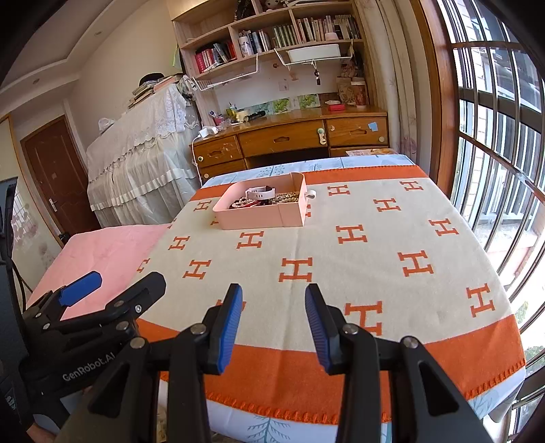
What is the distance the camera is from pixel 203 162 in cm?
122.8

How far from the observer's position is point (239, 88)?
131.8cm

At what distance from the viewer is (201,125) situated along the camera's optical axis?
132.9 centimetres

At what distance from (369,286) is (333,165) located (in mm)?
403

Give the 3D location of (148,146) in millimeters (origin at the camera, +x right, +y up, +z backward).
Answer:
(-893, 633, -1197)

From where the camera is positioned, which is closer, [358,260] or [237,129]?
[358,260]

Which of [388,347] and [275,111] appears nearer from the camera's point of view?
[388,347]

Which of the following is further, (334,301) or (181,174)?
(181,174)

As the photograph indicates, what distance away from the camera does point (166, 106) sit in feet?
3.606

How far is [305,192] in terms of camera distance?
397 millimetres

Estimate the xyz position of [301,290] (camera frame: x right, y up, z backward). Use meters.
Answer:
(0.037, -0.071, -0.261)

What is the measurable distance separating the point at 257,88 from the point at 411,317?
65.92 inches

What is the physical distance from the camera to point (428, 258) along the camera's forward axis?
237 mm

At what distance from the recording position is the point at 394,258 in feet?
0.843

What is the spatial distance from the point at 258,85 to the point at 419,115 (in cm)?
115.2

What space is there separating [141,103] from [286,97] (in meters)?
1.152

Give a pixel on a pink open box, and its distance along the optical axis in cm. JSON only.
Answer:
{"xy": [259, 217], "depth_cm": 37.5}

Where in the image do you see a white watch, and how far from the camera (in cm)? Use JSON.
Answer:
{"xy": [260, 194], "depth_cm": 41.0}

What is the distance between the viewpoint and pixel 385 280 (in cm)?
23.7
